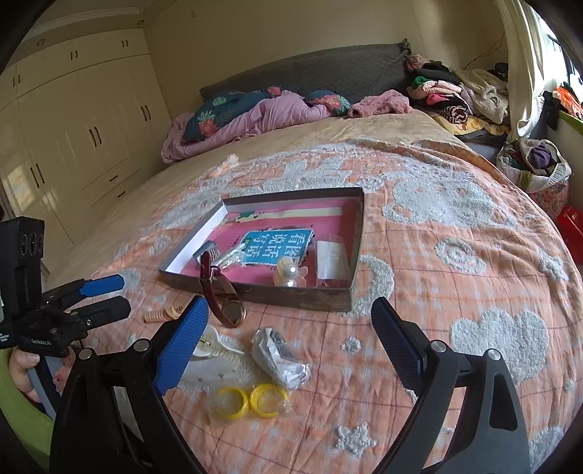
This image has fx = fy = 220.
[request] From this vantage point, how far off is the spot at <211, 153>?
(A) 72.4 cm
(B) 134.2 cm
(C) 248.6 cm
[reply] (B) 134.2 cm
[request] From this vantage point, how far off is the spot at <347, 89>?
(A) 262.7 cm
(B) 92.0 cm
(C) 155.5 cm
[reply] (C) 155.5 cm
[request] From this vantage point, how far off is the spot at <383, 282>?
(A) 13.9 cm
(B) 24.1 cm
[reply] (B) 24.1 cm
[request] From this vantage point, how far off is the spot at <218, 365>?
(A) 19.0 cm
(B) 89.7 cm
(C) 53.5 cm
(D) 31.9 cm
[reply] (A) 19.0 cm
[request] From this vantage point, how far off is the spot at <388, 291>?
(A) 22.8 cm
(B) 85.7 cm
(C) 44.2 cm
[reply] (A) 22.8 cm
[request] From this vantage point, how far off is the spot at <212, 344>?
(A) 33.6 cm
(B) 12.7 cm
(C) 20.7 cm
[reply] (C) 20.7 cm
